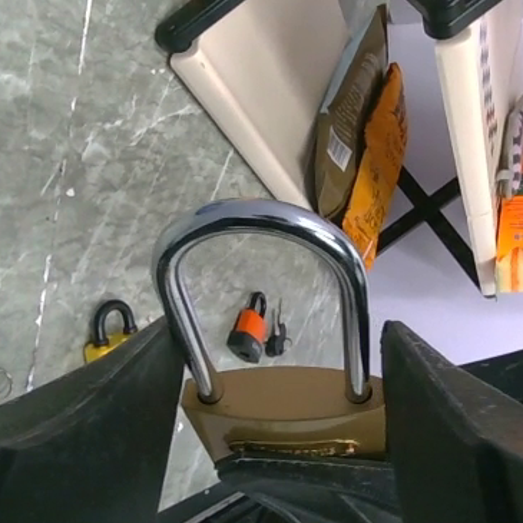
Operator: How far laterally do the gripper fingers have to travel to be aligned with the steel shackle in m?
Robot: left 0.006 metres
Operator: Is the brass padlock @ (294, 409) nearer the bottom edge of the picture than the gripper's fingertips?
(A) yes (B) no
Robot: A
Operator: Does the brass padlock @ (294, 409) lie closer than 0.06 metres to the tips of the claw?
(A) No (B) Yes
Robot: B
